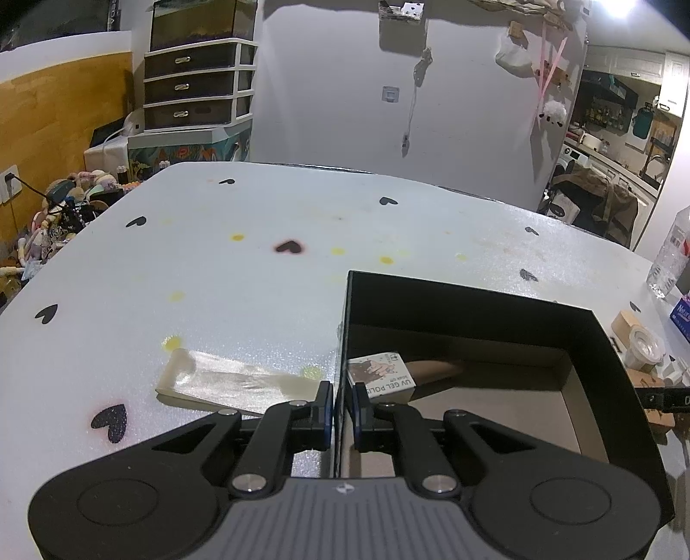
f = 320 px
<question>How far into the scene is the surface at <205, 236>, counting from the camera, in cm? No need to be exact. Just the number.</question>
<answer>34</answer>
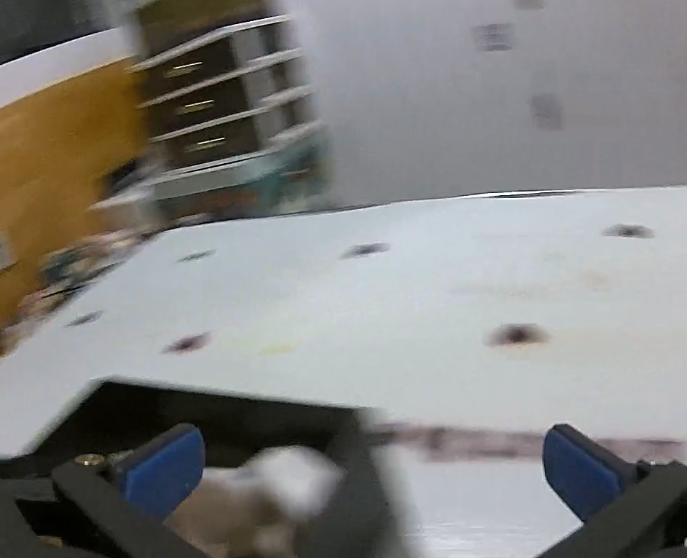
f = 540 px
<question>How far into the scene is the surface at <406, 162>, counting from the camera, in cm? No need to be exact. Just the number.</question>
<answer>128</answer>
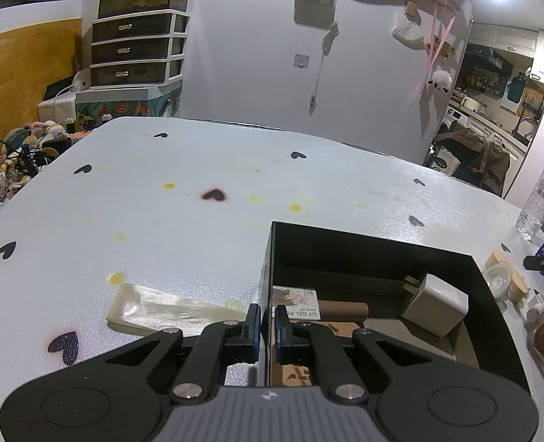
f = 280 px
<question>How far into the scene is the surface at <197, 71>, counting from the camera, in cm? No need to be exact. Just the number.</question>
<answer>102</answer>
